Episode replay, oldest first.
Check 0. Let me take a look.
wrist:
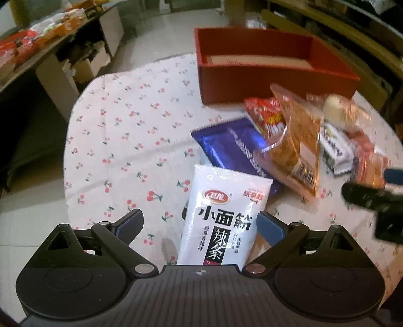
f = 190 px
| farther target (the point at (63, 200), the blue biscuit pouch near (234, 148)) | point at (63, 200) |
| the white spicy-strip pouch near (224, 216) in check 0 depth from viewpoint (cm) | 15.2 |
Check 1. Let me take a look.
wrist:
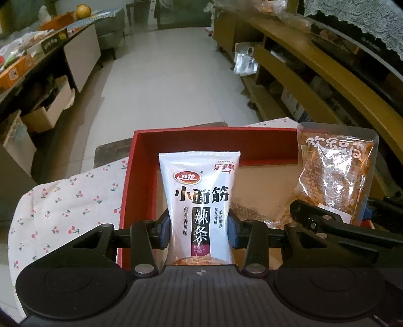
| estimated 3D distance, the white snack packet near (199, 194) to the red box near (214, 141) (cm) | 12.7 |
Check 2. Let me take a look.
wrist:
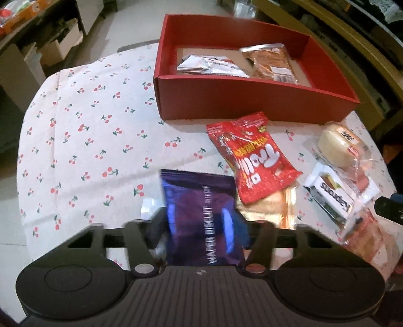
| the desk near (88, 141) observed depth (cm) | 20.7 |
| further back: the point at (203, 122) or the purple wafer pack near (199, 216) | point at (203, 122) |
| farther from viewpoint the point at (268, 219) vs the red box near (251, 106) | red box near (251, 106) |
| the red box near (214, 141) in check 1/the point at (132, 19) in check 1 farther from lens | point at (132, 19) in check 1 |
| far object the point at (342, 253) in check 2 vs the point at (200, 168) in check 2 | point at (200, 168) in check 2 |
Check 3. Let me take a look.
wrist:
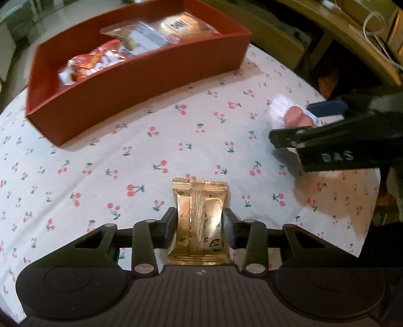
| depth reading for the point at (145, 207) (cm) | 17.3 |
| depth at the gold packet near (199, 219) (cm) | 15.2 |
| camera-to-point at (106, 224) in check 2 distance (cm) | 17.1 |
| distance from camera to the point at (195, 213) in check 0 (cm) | 15.6 |
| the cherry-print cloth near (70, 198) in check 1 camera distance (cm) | 23.2 |
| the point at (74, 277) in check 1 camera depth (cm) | 4.6 |
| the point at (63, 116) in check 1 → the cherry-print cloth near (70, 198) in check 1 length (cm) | 61.2 |
